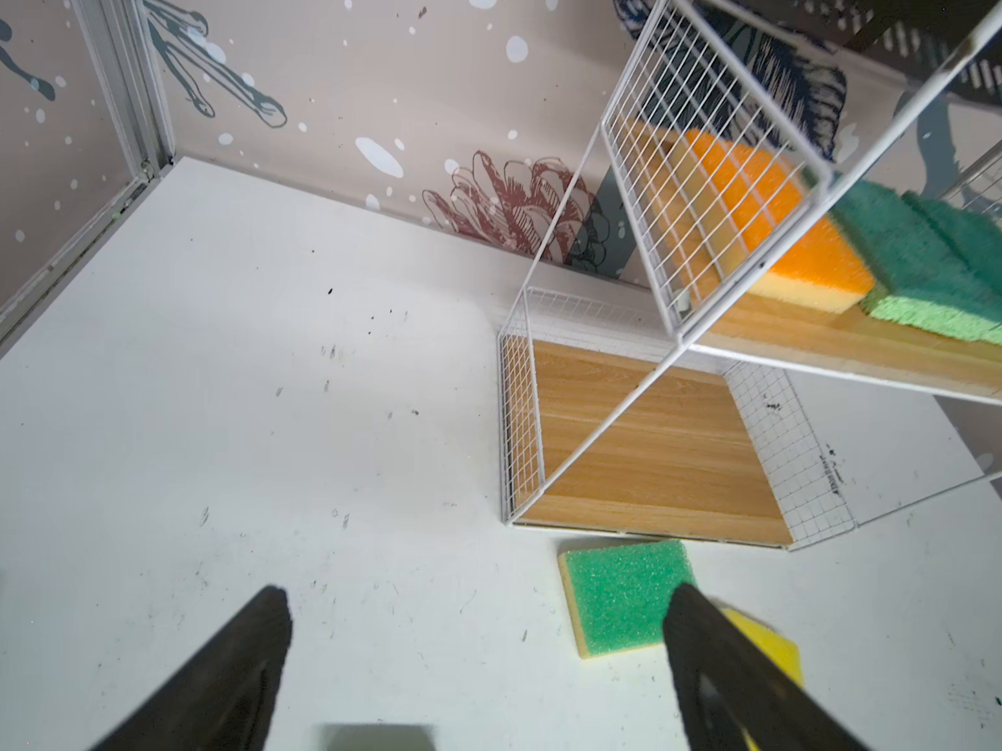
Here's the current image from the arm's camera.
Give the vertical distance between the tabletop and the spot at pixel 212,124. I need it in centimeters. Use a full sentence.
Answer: The spot at pixel 212,124 is 2.8 centimeters above the tabletop.
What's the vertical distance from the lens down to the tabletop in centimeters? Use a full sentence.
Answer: The lens's height over the tabletop is 35.9 centimeters.
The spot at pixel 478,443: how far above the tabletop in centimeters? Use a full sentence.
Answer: Relative to the tabletop, the height of the spot at pixel 478,443 is 0.0 centimeters.
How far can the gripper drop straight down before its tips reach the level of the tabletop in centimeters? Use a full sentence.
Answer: To bring its tips level with the tabletop, the hand must descend 25.7 centimeters.
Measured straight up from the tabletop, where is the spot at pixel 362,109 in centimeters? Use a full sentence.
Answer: Measured up from the tabletop, the spot at pixel 362,109 is at 9.6 centimeters.
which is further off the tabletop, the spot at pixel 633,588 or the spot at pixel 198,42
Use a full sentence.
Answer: Of the spot at pixel 633,588 and the spot at pixel 198,42, the spot at pixel 198,42 is higher.
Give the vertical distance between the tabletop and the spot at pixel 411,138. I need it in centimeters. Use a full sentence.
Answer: Relative to the tabletop, the height of the spot at pixel 411,138 is 8.1 centimeters.
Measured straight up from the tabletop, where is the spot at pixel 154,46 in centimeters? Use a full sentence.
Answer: Measured up from the tabletop, the spot at pixel 154,46 is at 9.2 centimeters.
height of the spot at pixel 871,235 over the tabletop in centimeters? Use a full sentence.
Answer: The spot at pixel 871,235 is 27.0 centimeters above the tabletop.
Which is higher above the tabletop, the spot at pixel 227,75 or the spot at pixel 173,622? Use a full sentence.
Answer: Of the spot at pixel 227,75 and the spot at pixel 173,622, the spot at pixel 227,75 is higher.
